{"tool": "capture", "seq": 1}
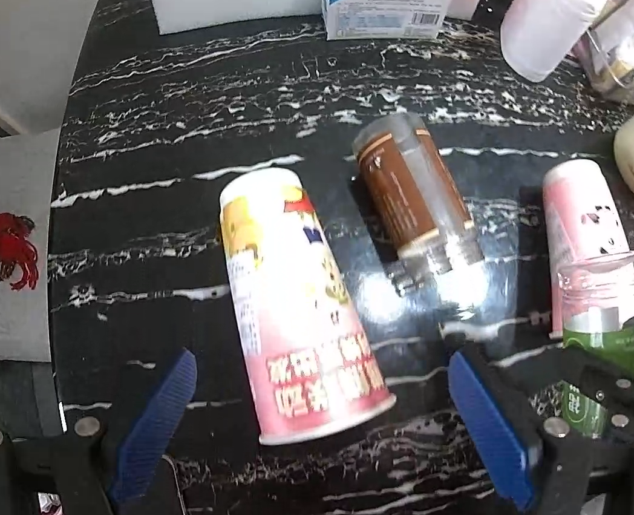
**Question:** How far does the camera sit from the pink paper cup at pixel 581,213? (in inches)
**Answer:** 9.4 inches

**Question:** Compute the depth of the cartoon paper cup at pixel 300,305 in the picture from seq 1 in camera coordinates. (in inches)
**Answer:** 8.2 inches

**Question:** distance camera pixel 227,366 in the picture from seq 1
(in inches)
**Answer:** 10.8 inches

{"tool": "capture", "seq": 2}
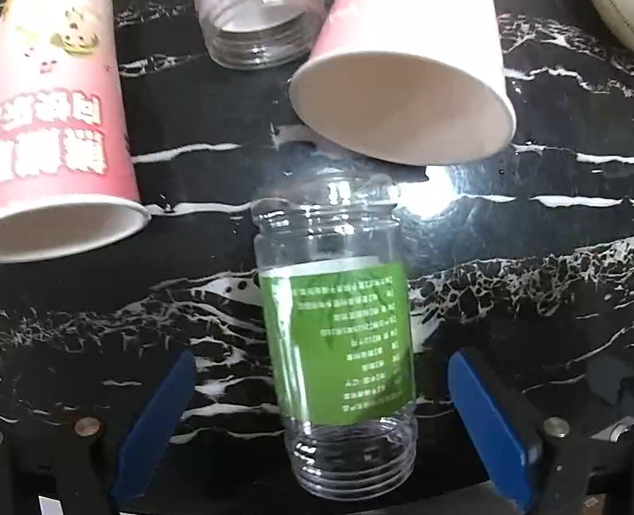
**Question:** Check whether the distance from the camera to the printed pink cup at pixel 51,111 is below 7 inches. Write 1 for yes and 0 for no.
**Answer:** 1

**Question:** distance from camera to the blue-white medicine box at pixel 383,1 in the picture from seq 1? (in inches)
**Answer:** 11.2 inches

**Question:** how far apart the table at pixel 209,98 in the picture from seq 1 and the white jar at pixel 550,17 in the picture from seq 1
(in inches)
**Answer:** 13.6 inches

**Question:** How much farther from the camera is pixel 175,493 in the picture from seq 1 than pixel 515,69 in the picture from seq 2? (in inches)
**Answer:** 2.2 inches

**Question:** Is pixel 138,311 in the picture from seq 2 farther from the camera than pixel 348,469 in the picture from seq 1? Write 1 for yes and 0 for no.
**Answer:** 0

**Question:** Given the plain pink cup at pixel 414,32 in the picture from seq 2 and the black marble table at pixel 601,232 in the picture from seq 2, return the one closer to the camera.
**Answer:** The plain pink cup

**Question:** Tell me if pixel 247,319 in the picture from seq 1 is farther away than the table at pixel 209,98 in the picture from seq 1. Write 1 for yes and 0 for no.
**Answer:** 0

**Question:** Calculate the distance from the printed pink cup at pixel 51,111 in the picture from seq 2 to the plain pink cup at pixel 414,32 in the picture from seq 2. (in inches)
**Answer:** 5.1 inches

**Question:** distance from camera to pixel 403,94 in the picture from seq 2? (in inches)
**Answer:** 4.9 inches

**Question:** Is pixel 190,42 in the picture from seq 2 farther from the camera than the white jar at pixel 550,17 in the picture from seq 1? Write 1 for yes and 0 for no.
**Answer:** 0

